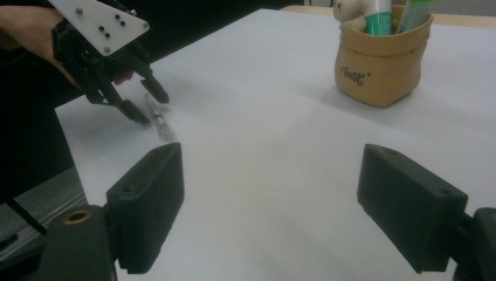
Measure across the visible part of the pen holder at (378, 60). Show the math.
True size ≈ 7.7 cm
Opposite edges: (339, 48), (420, 63)
Apparent size = sqrt((420 - 339)^2 + (63 - 48)^2) = 82 px
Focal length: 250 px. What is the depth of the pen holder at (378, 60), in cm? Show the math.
Depth = focal length * true size / apparent size = 250 * 7.7 / 82 = 23.5 cm
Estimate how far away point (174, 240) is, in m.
0.204
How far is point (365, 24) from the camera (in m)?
0.242
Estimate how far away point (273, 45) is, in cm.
44.3
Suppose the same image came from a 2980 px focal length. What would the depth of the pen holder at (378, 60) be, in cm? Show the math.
Depth = focal length * true size / apparent size = 2980 * 7.7 / 82 = 279.8 cm
